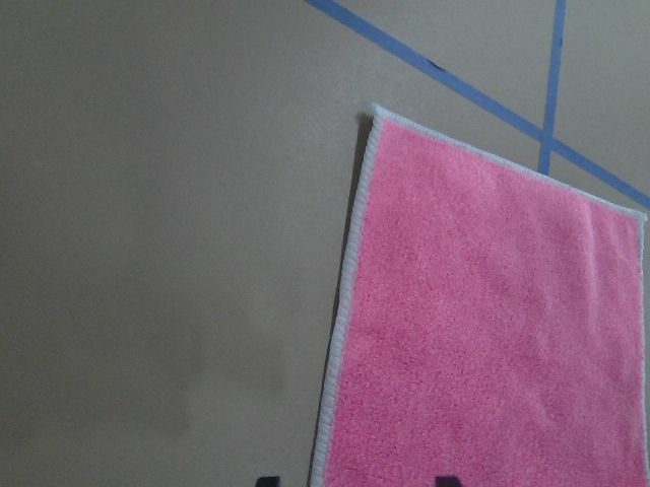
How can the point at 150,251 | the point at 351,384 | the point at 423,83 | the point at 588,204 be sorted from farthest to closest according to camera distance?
the point at 588,204, the point at 423,83, the point at 351,384, the point at 150,251

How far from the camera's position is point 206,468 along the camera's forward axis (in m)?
0.195

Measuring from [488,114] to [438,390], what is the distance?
17.1 centimetres

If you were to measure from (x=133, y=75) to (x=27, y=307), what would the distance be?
0.105 meters

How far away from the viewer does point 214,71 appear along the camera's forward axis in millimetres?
220

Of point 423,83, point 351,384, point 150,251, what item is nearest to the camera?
point 150,251

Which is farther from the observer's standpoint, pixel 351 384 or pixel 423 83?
pixel 423 83

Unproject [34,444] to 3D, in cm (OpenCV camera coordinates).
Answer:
(-10.6, 7.3, 17.1)

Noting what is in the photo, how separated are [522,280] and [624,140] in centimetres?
16.3

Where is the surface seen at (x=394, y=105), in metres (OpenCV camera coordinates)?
(0.039, -0.078, 0.263)

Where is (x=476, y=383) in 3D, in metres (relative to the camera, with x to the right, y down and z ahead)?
(0.083, 0.076, 0.259)

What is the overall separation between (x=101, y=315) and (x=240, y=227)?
0.222 ft

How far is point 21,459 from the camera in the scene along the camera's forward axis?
16.8 cm

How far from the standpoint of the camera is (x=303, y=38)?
0.798 feet

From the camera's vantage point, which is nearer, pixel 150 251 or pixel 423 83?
pixel 150 251

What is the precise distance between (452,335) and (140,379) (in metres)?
0.158

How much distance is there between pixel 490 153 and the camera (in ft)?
0.947

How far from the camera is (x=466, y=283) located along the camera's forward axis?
0.870 ft

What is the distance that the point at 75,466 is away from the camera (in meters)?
0.175

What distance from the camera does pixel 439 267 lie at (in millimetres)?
260

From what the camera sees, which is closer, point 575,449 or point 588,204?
point 575,449

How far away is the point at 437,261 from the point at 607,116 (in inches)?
7.96

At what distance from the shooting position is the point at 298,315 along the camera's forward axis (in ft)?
0.728
